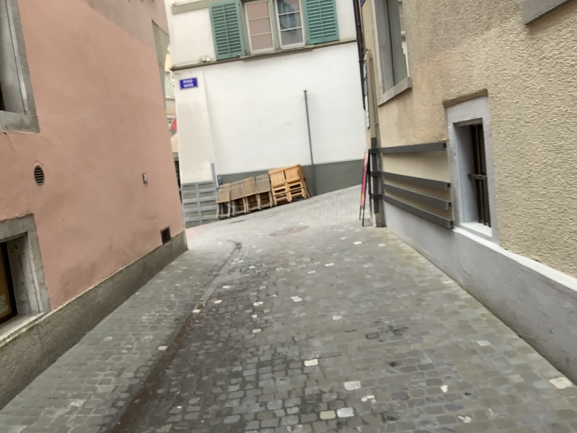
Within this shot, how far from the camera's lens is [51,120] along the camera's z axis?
14.7 ft

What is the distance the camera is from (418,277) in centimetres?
496

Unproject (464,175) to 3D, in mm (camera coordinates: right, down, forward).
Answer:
(1527, -353, 4303)

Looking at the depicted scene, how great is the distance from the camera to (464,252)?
4136 mm

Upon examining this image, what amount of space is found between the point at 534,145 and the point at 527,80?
38cm

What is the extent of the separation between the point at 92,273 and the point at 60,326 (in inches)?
33.8

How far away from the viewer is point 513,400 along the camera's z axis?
2.60 metres

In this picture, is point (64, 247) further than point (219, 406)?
Yes

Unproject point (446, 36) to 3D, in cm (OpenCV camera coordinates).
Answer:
(130, -148, 408)

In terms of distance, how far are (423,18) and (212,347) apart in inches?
139

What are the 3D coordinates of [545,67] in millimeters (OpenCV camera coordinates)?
(1371, -796, 2647)

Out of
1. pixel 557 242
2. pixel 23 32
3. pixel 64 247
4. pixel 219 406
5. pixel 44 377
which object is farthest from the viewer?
pixel 64 247

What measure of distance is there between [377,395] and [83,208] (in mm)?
3435

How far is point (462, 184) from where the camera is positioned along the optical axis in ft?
14.2

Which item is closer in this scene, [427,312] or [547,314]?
[547,314]

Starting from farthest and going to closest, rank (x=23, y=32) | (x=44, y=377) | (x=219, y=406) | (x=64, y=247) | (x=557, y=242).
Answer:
(x=64, y=247) > (x=23, y=32) > (x=44, y=377) > (x=219, y=406) > (x=557, y=242)

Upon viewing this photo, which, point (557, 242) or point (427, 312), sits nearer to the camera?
point (557, 242)

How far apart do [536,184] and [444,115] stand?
175 cm

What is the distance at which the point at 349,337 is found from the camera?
3758 millimetres

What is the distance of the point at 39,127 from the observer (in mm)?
4149

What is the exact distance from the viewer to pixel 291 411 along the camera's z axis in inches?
111

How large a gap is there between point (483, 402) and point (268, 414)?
3.83 ft

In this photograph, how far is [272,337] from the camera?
4006 millimetres
